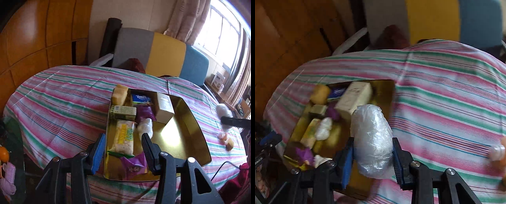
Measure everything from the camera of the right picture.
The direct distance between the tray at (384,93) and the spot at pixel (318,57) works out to 107.9 cm.
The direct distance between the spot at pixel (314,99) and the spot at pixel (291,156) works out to 18.9 cm.
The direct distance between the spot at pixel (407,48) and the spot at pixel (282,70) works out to 98.5 cm.
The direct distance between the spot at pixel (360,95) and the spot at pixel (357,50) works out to 98.0 cm.
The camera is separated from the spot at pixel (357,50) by 111.1 cm.
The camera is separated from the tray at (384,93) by 33.9 cm.
